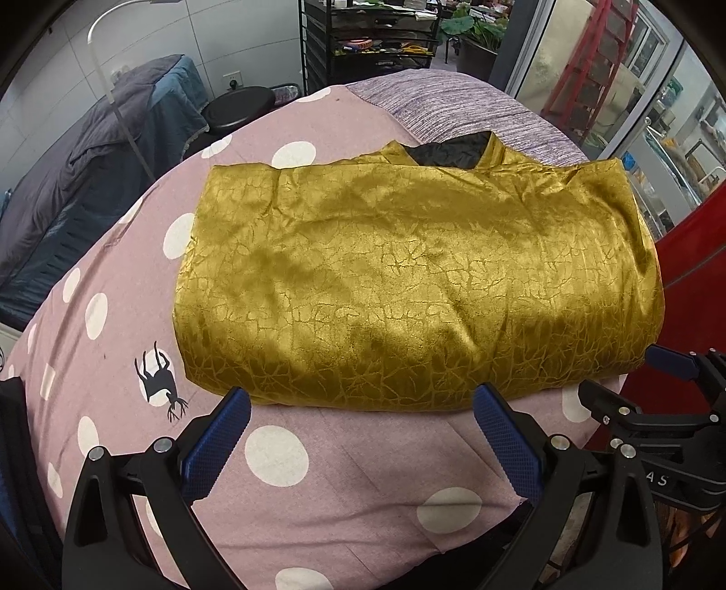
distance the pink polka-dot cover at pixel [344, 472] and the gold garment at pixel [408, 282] 18.3cm
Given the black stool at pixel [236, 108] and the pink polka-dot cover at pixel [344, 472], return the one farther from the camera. the black stool
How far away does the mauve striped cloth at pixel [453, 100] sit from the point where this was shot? 30.5cm
